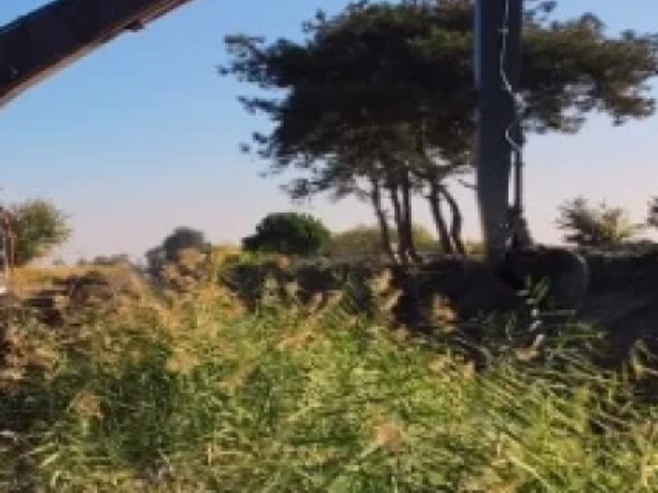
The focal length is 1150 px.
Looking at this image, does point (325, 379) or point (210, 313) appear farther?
point (210, 313)

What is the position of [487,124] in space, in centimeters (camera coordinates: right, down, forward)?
(132, -102, 949)

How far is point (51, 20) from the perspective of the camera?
36.1 feet

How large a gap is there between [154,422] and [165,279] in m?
2.91

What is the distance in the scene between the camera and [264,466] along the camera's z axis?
348 cm

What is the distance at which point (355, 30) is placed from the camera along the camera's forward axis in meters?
23.7

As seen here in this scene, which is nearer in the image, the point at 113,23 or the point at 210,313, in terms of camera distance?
the point at 210,313

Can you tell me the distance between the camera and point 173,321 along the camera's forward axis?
6268mm

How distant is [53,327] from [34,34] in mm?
3193

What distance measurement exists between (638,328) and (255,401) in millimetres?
10512

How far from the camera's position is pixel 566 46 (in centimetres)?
2227

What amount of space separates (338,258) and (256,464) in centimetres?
2266

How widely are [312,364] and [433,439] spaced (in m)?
1.97

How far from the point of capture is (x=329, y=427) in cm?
374

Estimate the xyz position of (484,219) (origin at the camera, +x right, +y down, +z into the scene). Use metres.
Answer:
(1.28, -0.22, 9.39)

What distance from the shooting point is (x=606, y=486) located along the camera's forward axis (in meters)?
2.72

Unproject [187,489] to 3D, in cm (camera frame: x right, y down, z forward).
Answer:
(-43, 74, 357)

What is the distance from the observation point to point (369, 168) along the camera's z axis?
85.2ft

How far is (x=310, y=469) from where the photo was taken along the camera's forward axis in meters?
3.23

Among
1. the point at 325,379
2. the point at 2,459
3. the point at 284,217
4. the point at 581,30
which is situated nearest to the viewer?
the point at 325,379

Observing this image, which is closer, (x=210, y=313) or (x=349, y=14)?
(x=210, y=313)

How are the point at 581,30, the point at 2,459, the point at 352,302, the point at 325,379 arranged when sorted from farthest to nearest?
the point at 581,30 > the point at 352,302 > the point at 2,459 > the point at 325,379

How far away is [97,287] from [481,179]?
12.3 ft
